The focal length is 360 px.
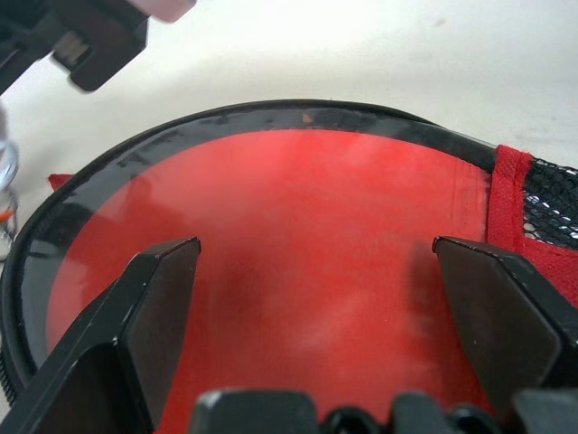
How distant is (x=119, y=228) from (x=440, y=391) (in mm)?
114

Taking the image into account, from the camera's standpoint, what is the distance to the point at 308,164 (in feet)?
0.465

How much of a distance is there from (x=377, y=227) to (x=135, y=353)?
83mm

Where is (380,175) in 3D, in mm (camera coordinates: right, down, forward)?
(34, -17, 134)

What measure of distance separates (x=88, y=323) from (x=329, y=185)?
9.2 cm

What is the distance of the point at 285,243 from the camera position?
4.60 inches

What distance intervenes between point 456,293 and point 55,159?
7.80 inches

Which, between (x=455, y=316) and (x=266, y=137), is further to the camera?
(x=266, y=137)

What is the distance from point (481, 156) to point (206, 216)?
0.340 ft

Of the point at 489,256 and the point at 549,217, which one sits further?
the point at 549,217

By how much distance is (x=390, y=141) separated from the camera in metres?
0.144

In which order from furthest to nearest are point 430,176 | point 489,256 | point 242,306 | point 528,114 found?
1. point 528,114
2. point 430,176
3. point 242,306
4. point 489,256

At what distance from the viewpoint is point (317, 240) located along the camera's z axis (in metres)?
0.117

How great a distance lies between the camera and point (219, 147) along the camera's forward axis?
15.3 cm

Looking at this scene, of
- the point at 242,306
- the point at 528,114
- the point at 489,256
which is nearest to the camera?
the point at 489,256

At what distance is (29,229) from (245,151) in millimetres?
82

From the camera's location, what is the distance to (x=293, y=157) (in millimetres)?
145

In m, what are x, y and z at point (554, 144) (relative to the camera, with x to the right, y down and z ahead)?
(0.124, -0.036, 0.165)

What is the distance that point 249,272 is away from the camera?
0.109m

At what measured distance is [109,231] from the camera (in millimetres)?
128

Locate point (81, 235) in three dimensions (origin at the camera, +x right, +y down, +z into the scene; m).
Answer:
(-0.073, 0.005, 0.126)

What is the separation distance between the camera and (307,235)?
119 millimetres

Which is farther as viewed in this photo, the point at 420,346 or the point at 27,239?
the point at 27,239
